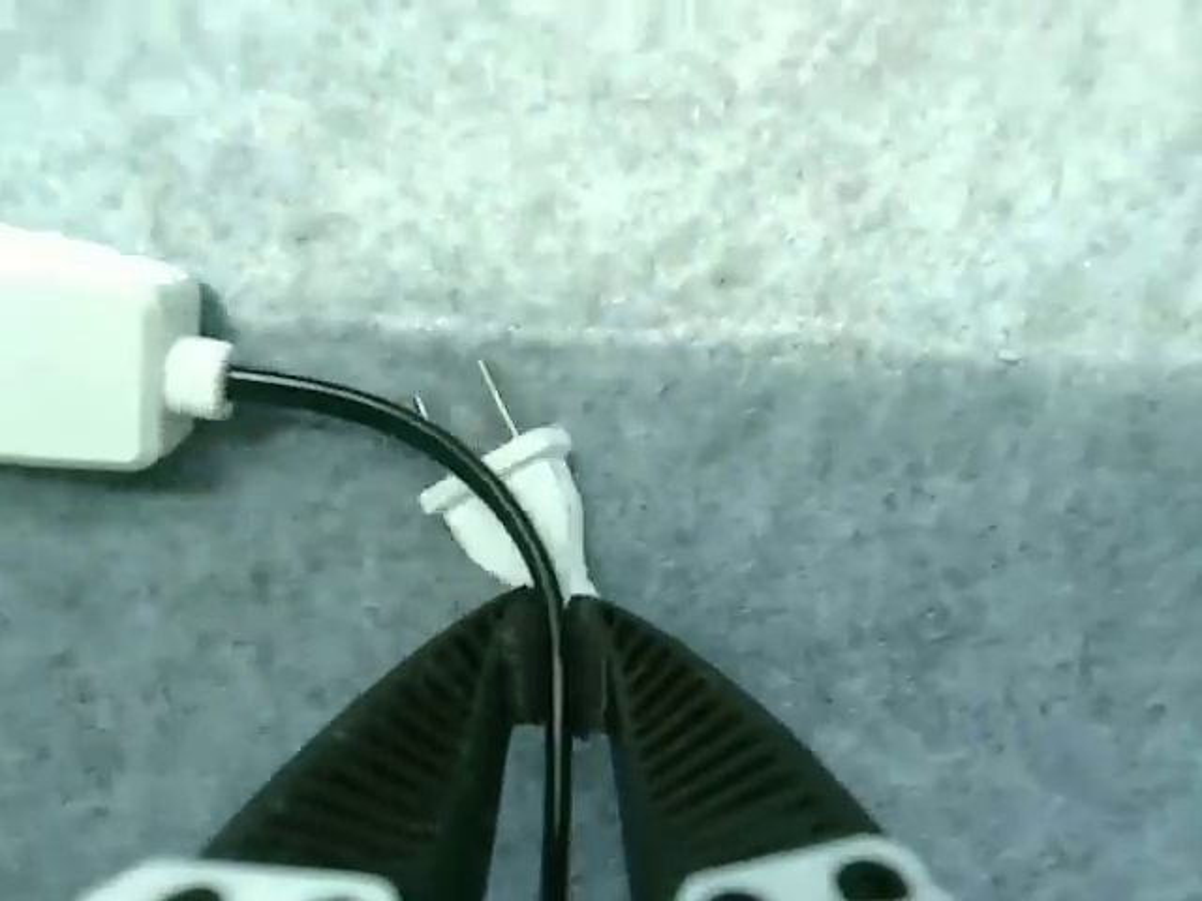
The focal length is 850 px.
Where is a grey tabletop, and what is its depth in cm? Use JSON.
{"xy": [900, 228], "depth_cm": 14.8}
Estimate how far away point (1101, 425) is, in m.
0.16
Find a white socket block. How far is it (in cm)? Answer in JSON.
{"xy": [87, 357], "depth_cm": 12.4}
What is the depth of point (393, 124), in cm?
13.4
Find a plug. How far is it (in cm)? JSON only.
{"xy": [545, 494], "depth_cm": 14.4}
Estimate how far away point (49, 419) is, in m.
0.12
